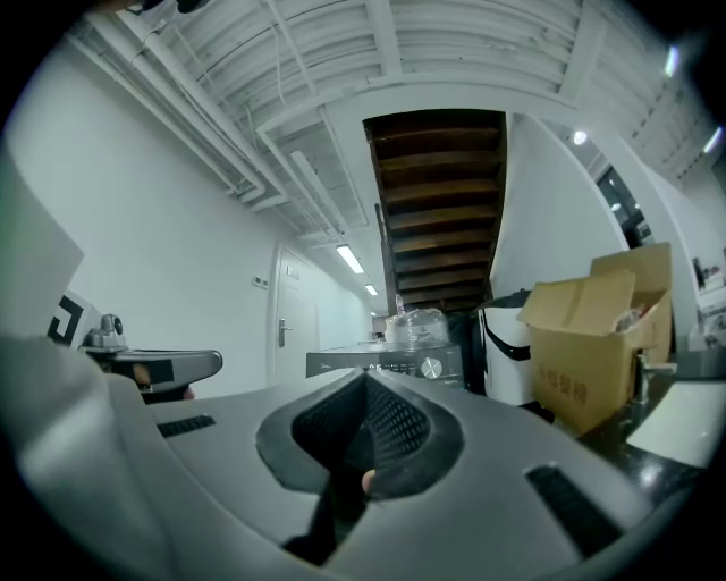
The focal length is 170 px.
point (302,317) camera range - 7.5 feet.
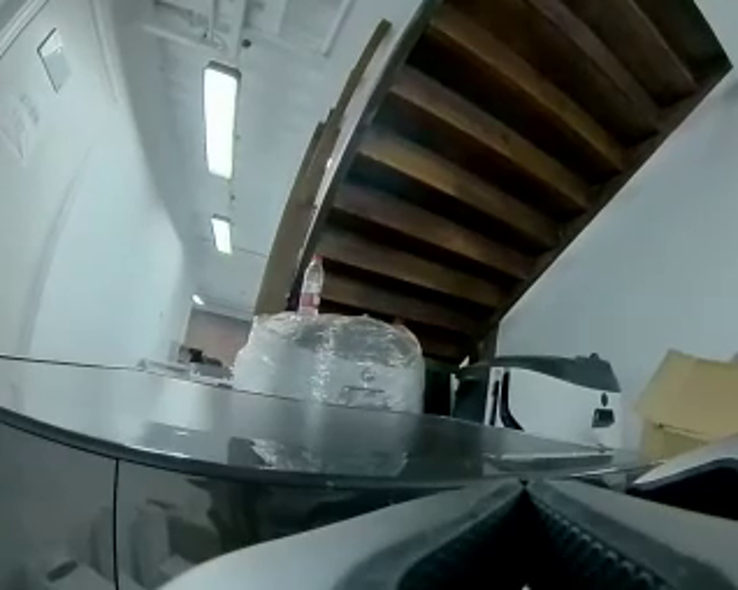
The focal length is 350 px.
point (692,63) camera range - 3.2 feet.
